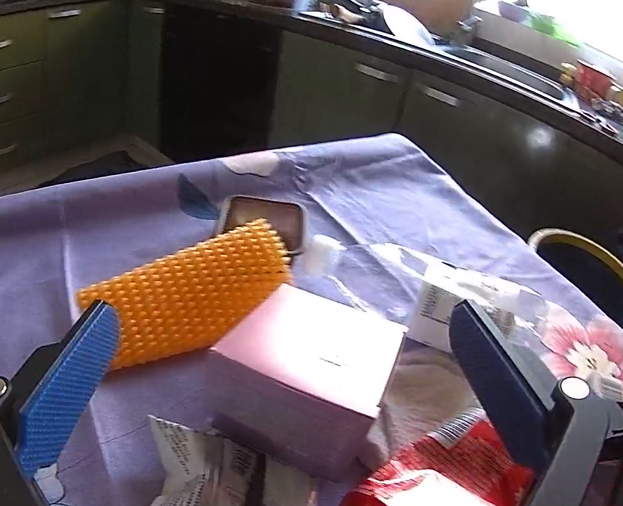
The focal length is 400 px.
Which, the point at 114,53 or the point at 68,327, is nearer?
the point at 68,327

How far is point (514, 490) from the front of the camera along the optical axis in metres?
0.142

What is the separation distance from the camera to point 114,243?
0.976ft

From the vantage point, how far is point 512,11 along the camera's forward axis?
1.054m

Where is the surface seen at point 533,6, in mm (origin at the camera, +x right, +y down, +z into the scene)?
(811, -821, 1043)

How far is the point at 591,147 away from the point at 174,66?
4.564 ft

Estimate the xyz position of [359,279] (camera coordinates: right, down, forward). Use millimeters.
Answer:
(38, 22, 322)

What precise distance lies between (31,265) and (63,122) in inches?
60.36

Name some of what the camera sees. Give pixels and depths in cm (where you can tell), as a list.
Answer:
- white cap (324, 255): 28.5 cm
- small dark tin (268, 216)
- orange knobbly roll (184, 295): 23.4 cm
- crushed red drink can (423, 501): 14.1 cm
- pale pink cardboard box (307, 379): 16.2 cm
- crumpled white printed wrapper (190, 495): 14.3 cm

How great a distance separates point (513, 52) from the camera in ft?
3.632

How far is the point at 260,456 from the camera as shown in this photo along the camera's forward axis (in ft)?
0.591

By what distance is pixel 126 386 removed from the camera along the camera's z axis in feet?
0.693

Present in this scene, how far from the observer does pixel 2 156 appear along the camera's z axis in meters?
1.235

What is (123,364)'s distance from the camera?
0.212 metres

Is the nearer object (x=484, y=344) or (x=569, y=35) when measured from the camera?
(x=484, y=344)

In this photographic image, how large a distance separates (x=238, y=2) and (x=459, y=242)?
1.080m

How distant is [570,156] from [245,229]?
2.539 ft

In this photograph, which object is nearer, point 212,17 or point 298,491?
point 298,491
